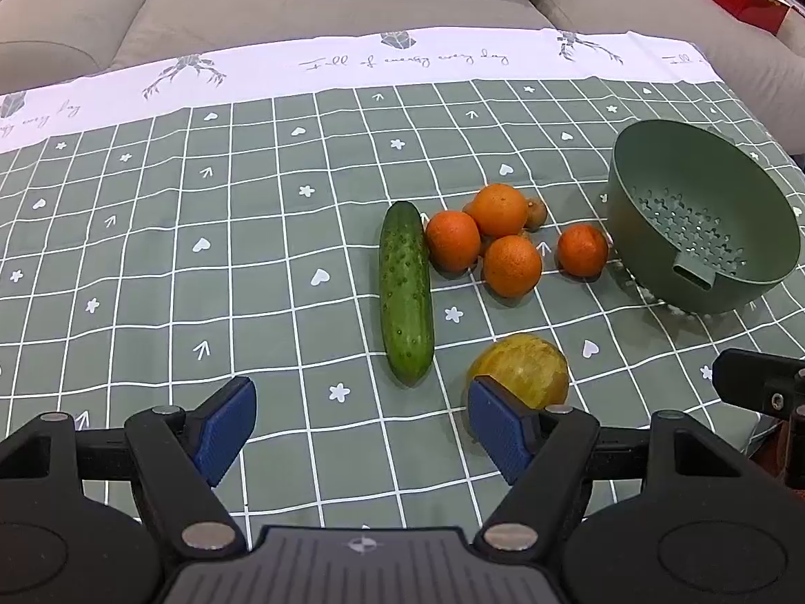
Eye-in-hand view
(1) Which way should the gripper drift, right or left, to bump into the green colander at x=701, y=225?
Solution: Right.
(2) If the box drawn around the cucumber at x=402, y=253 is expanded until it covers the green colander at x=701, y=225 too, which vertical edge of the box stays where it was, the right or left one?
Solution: Left.
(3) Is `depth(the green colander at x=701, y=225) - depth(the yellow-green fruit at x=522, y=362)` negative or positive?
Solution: Positive.
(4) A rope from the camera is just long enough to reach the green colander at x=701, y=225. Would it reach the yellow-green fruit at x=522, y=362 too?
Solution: Yes.
